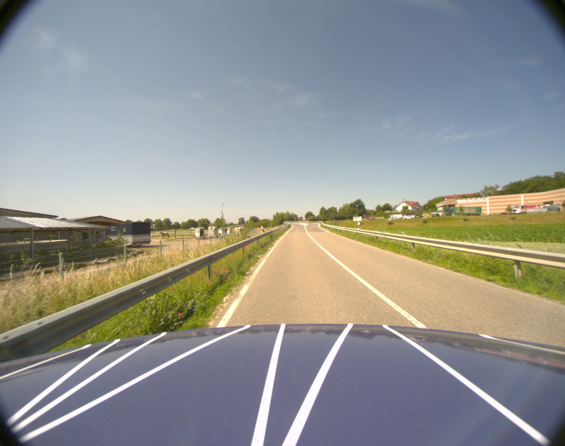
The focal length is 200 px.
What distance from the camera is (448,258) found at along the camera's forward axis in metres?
8.13

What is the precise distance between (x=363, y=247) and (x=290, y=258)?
5.38 metres

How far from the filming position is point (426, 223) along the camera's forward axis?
64.9m

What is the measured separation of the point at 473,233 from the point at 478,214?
4390cm

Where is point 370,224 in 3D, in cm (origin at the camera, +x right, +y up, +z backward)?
(3208, 34, -7287)

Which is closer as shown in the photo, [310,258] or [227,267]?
[227,267]

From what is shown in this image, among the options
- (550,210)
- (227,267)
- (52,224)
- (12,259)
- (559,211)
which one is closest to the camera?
(227,267)

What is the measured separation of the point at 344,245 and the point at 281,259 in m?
5.87

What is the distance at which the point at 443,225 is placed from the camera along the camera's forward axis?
61.0 m

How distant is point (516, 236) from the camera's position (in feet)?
77.2

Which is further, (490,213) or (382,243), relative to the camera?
(490,213)

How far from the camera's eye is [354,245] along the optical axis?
42.8ft

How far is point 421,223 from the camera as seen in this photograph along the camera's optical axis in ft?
214

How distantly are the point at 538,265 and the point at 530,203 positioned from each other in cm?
9748

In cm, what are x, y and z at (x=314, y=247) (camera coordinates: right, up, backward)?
(193, -142, -1247)

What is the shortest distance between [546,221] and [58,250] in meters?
92.5

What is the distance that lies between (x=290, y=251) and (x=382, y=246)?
5.49m

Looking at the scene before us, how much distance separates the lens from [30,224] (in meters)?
14.0

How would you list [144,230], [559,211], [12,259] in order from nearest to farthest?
[12,259]
[144,230]
[559,211]

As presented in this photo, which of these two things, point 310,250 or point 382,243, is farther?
point 382,243

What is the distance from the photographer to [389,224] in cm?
6996

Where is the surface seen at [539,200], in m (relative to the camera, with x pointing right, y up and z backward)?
(82.87, 7.99, -64.19)

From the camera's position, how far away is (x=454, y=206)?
6832cm
